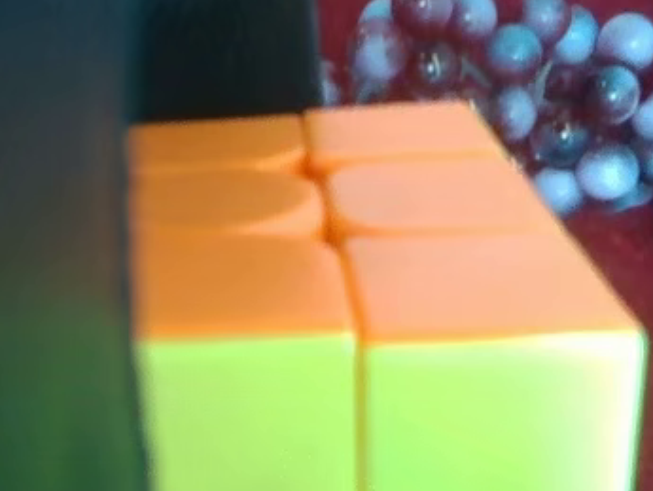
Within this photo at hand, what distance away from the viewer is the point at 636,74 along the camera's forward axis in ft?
1.157

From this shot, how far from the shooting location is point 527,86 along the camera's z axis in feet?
1.159

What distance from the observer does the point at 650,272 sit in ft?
1.259

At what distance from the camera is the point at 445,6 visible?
33.7 centimetres

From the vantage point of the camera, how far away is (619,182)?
13.72 inches

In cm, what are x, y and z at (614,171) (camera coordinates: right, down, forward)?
(8.5, -2.2, 34.8)

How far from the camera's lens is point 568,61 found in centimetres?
35.7

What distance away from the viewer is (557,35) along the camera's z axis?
0.350 metres

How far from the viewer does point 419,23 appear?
0.338 meters

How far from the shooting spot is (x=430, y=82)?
34.5 centimetres
